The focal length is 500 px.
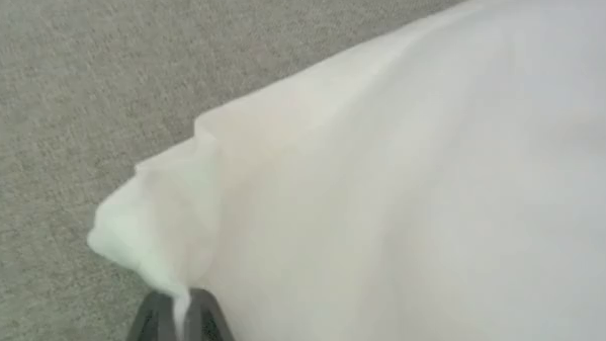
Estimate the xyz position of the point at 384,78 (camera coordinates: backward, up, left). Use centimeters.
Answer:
(-15.3, 2.6, -2.2)

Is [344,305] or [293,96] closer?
[344,305]

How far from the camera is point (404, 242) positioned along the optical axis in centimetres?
12.7

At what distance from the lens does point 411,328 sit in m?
0.118

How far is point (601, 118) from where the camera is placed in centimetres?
16.5

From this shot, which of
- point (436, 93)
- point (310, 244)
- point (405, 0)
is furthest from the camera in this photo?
point (405, 0)

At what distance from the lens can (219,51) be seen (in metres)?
0.154

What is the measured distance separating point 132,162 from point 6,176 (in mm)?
32

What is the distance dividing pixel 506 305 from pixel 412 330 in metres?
0.024

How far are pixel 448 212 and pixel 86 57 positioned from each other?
10.8 centimetres

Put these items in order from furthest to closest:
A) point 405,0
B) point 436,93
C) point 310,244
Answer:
point 405,0, point 436,93, point 310,244

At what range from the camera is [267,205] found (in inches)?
5.02

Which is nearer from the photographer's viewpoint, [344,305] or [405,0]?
[344,305]

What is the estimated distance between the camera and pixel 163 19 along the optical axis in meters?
0.157

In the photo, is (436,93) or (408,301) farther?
(436,93)

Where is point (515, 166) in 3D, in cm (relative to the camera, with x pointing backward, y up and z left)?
(-14.7, 0.0, -5.5)

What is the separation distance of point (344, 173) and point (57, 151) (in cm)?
7.5

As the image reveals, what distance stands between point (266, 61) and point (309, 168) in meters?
0.041

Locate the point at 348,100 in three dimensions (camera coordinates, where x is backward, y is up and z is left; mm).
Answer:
(-147, 19, -12)

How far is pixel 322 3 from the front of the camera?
17.8 cm

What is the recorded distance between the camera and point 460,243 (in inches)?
5.13

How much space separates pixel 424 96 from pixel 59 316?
11.2 centimetres

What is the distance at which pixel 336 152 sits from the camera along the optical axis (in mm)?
138
